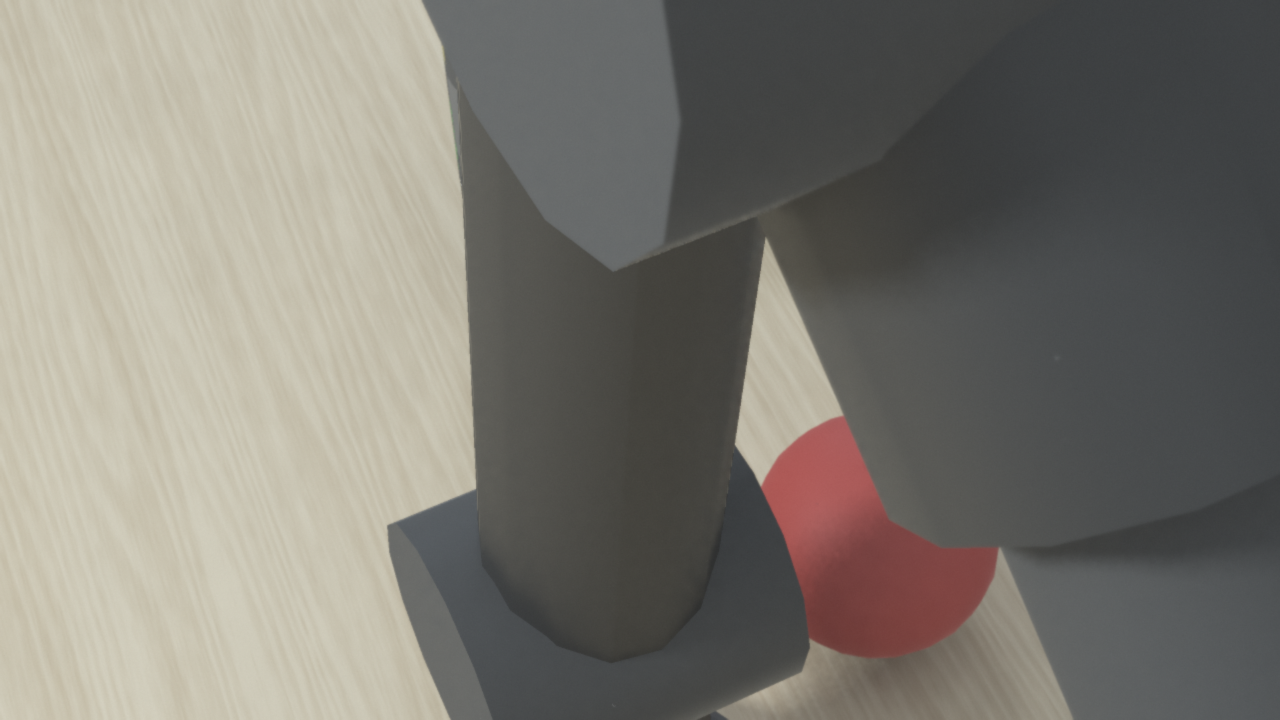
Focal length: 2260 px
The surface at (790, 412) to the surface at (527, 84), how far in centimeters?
61.7 centimetres

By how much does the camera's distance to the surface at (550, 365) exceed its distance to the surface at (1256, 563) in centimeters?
23.5 centimetres

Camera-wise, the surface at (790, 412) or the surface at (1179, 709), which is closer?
the surface at (1179, 709)

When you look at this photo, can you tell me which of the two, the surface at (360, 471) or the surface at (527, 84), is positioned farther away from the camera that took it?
the surface at (360, 471)

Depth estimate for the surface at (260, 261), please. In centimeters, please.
87.2 centimetres

